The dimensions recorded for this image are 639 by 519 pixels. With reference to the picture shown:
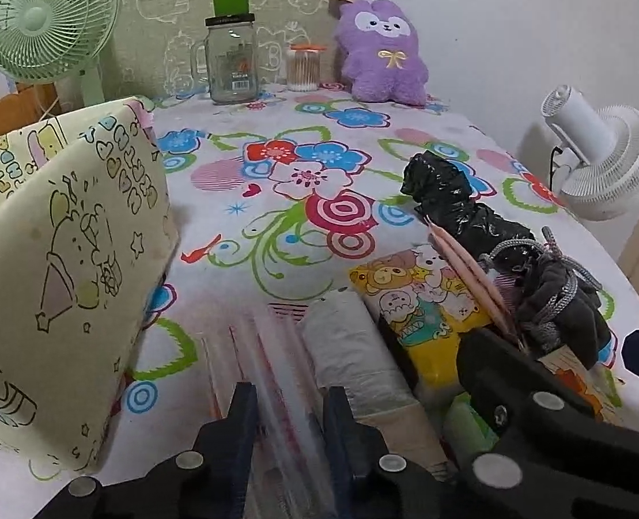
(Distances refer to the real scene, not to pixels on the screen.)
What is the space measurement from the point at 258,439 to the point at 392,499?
6.0 centimetres

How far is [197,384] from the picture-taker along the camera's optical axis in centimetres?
13.8

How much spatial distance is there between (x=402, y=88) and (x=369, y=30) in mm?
110

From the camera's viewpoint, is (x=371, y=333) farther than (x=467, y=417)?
Yes

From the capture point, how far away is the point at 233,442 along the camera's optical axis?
0.258ft

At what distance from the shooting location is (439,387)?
0.12m

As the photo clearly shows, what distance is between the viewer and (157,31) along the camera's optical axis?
495 mm

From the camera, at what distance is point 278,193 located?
0.26m

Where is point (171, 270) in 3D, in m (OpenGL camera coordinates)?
(-0.086, -0.005, -0.194)

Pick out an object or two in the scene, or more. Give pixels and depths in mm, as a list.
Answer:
- yellow fabric box [12,292]: 68 mm
- white-and-beige cloth roll [358,362]: 129 mm

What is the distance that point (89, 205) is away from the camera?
4.28 inches

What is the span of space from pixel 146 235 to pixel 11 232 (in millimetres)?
91

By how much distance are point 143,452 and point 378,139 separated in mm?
350

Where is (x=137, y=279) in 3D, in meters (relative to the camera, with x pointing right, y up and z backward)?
(-0.085, -0.008, -0.152)

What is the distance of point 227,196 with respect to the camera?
0.26 metres

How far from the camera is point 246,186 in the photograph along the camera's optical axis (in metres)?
0.27

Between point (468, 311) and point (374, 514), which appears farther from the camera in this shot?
point (468, 311)

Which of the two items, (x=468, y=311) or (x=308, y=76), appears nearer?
(x=468, y=311)
